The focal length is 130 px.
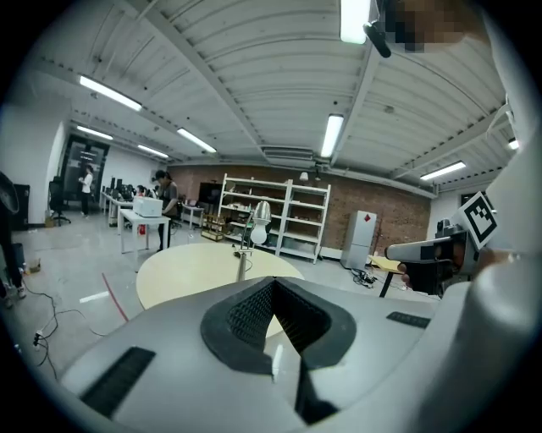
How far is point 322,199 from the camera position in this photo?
3.484 m

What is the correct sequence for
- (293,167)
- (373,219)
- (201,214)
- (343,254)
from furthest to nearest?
(201,214) > (293,167) > (343,254) > (373,219)

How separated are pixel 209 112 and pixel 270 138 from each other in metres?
1.493

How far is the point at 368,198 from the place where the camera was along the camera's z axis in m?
3.213

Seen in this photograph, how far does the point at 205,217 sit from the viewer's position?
13.541 feet

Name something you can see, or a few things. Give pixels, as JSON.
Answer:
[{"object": "lamp", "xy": [251, 230]}]

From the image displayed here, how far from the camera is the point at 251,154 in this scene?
3901 mm

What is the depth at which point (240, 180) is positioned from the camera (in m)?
3.512

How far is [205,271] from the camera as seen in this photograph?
63.2cm

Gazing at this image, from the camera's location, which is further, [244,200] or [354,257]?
[244,200]

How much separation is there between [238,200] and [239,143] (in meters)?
1.750

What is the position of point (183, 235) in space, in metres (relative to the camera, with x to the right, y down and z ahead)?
(-2.469, 0.572, 3.130)

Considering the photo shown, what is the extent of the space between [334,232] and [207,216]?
12.567ft

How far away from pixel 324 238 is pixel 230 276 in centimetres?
337.3

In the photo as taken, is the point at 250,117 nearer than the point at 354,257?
Yes

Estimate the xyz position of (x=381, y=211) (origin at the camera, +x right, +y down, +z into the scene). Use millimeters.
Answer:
(3214, -118, 3105)

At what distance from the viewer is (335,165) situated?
3.444 meters

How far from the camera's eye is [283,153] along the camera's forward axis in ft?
10.092
